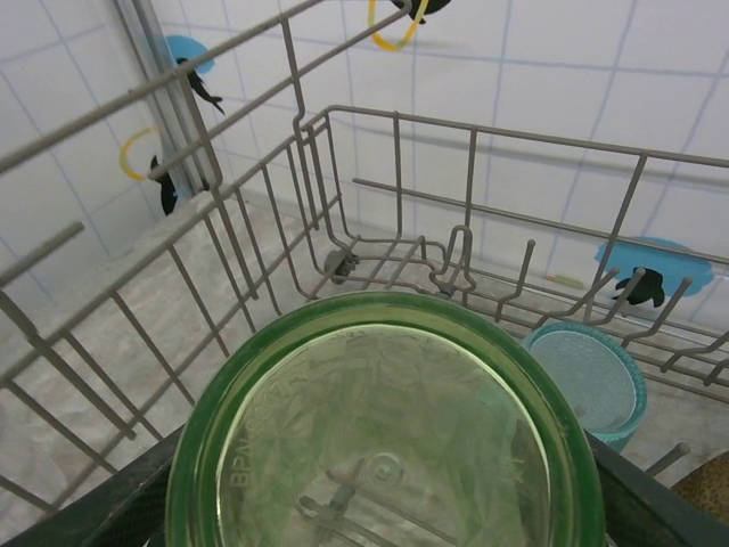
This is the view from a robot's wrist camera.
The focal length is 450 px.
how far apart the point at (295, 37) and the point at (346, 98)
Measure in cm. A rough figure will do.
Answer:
7 centimeters
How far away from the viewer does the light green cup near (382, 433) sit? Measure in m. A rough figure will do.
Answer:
0.08 meters
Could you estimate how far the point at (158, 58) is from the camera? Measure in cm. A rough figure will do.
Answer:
52 centimeters
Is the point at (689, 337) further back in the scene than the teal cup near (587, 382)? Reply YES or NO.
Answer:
YES
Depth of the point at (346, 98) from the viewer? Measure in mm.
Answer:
444 millimeters
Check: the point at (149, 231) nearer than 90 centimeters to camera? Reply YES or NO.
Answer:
YES
